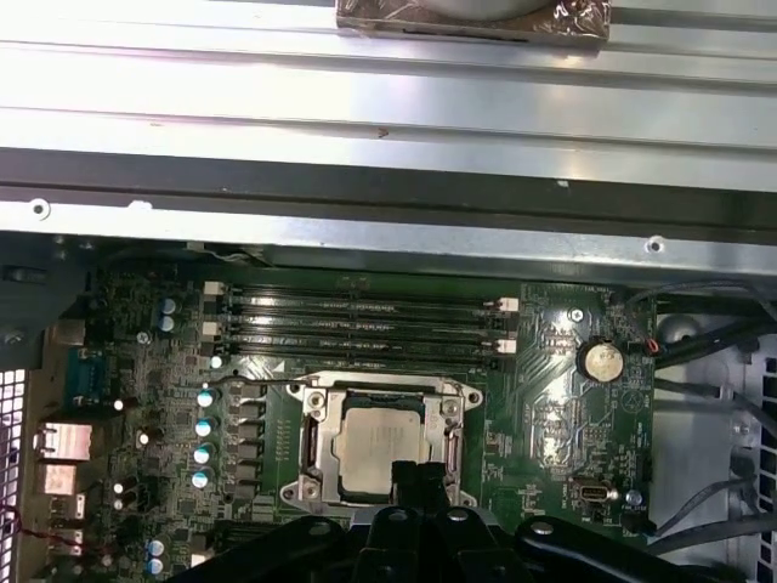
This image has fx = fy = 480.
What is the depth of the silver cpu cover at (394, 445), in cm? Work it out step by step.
Physical size ≈ 8.3 cm
Endpoints: (300, 441), (461, 449)
Apparent size = sqrt((461 - 300)^2 + (449 - 441)^2) = 161 px
Depth = focal length * physical size / apparent size = 480 * 8.3 / 161 = 24.7 cm
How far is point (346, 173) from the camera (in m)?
0.107
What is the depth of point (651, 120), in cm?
28.5
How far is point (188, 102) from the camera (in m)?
0.284
